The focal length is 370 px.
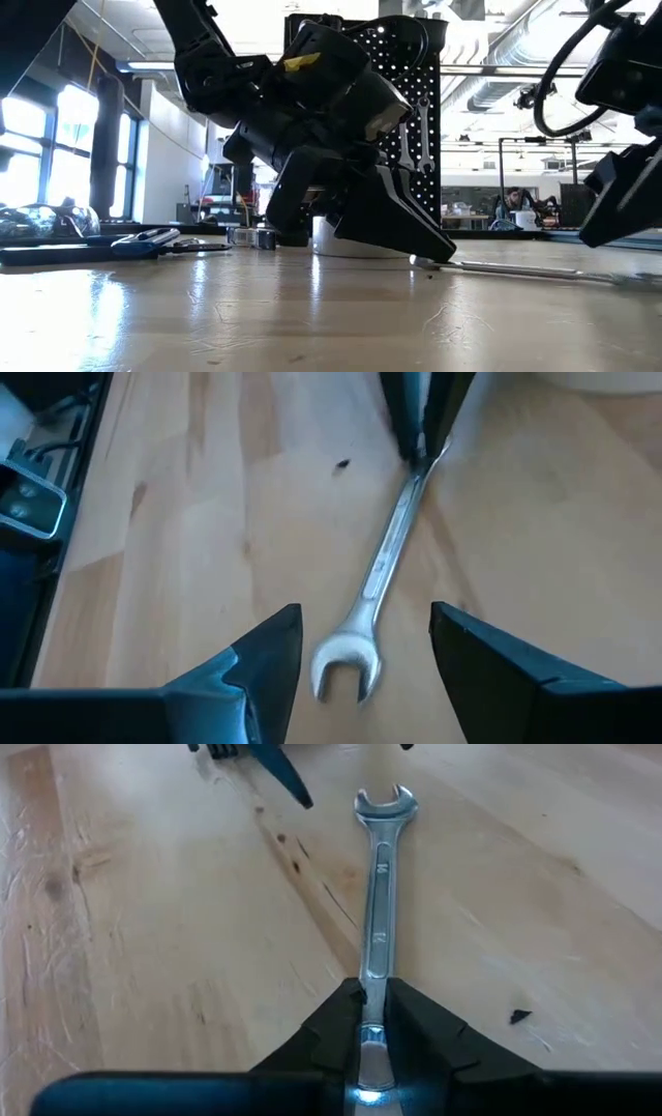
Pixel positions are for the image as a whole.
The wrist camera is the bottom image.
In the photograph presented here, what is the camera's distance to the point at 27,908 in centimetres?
12.9

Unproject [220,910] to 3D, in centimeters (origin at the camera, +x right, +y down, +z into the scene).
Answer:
(-3.5, -0.6, 12.1)

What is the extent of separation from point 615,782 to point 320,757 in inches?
4.59

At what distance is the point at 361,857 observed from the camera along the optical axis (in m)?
0.12

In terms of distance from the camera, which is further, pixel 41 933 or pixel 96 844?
pixel 96 844

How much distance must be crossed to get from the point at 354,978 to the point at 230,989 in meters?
0.04

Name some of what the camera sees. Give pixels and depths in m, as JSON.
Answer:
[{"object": "silver wrench", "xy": [378, 906], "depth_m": 0.113}]

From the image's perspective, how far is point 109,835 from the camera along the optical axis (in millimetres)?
147

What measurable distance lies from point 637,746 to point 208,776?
0.18 metres

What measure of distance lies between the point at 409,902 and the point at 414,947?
0.052ft

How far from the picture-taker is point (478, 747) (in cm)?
15.6

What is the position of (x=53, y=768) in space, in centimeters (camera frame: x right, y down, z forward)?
(-12.9, -7.5, 17.7)

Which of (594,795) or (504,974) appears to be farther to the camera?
(594,795)

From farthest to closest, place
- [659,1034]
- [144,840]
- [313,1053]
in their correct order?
[144,840] → [659,1034] → [313,1053]

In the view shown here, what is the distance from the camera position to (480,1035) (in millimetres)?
69

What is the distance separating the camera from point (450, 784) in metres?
0.14

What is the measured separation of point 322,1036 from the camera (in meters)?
0.07

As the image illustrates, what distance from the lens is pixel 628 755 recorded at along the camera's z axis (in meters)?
0.14
